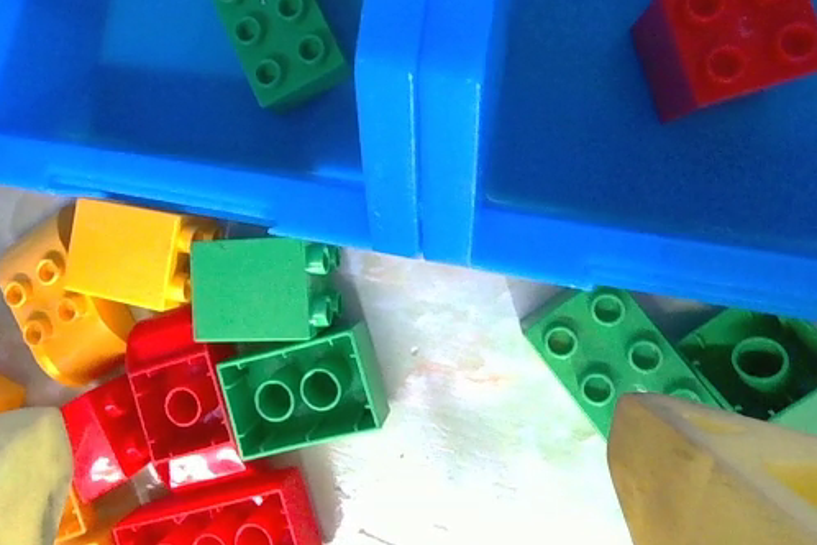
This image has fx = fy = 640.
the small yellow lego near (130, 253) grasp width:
41 millimetres
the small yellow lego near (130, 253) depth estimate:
210 millimetres
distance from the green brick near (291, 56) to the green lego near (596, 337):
126 millimetres
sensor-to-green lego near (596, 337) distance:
184 millimetres
